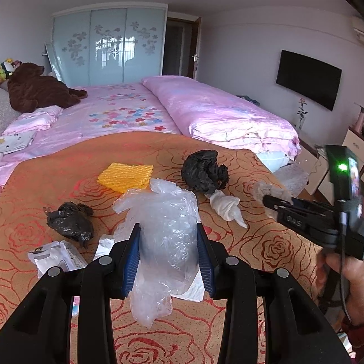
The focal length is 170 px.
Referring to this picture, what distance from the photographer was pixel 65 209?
0.157 metres

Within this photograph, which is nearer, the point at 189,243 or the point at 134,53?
the point at 189,243

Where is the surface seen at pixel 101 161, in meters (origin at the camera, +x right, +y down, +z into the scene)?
(-0.159, -0.042, 0.313)

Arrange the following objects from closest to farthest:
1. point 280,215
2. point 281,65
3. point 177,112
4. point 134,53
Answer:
point 280,215 → point 177,112 → point 281,65 → point 134,53

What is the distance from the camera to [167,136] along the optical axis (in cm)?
46.2

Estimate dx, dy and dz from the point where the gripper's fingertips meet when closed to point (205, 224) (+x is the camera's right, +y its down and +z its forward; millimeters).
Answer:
(45, 21, 110)

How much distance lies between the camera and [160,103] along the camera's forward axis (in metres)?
1.137

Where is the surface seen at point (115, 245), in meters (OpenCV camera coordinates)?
(-0.036, 0.035, 0.086)

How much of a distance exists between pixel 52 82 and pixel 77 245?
4.904 ft

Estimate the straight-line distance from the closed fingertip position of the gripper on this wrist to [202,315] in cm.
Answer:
10.8

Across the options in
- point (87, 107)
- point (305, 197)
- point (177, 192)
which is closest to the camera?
point (177, 192)

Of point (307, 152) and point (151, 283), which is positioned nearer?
point (151, 283)

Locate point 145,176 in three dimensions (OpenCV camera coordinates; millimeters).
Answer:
(-56, -9, 263)

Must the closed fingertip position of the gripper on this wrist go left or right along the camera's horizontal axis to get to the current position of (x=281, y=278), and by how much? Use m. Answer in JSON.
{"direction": "right", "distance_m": 0.057}

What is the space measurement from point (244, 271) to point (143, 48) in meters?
3.745

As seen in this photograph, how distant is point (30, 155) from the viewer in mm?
527

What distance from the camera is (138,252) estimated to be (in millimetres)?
101

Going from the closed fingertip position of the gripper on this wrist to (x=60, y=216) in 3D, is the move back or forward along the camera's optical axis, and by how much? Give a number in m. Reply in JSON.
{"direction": "forward", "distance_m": 0.021}

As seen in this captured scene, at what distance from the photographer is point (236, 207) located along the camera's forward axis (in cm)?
24.0

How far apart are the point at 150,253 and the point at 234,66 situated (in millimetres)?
3364

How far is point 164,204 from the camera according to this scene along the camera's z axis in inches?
4.56

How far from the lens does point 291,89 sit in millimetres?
1620

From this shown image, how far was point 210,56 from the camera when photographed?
302.4 centimetres

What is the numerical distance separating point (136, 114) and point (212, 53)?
321.7cm

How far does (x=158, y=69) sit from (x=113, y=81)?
942 millimetres

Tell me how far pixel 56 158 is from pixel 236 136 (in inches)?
27.70

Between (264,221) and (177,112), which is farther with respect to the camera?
(177,112)
